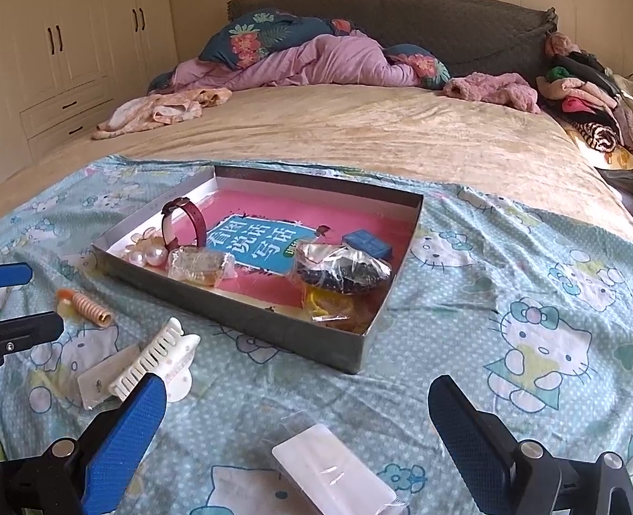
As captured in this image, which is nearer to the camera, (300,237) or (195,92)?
(300,237)

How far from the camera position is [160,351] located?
20.5cm

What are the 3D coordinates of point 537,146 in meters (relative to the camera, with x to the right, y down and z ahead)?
(0.580, -0.302, 0.701)

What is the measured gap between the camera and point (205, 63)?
1.31 m

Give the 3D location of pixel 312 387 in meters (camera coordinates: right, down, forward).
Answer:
(-0.002, 0.089, 0.219)

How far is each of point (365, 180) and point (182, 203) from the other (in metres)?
0.28

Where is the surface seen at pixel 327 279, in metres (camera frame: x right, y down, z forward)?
(0.008, 0.017, 0.251)

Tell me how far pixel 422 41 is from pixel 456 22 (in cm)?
25.3

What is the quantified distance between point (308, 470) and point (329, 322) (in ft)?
0.35

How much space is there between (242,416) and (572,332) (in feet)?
0.94

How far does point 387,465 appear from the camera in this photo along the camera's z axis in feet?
0.56

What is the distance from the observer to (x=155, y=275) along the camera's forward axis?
0.849 ft

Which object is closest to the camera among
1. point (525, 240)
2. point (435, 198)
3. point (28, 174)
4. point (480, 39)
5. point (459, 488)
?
point (459, 488)

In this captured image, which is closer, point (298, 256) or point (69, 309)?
point (298, 256)

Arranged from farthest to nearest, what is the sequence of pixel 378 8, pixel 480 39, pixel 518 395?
pixel 378 8
pixel 480 39
pixel 518 395

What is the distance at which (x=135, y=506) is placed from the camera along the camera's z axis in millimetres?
142

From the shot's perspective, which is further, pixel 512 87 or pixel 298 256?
pixel 512 87

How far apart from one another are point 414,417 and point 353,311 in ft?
0.30

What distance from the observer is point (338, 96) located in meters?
1.13

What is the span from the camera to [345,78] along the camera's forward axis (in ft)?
4.49

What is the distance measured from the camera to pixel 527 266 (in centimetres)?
30.6

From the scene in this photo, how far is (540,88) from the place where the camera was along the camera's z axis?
53.38 inches

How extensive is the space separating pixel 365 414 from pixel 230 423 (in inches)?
3.55
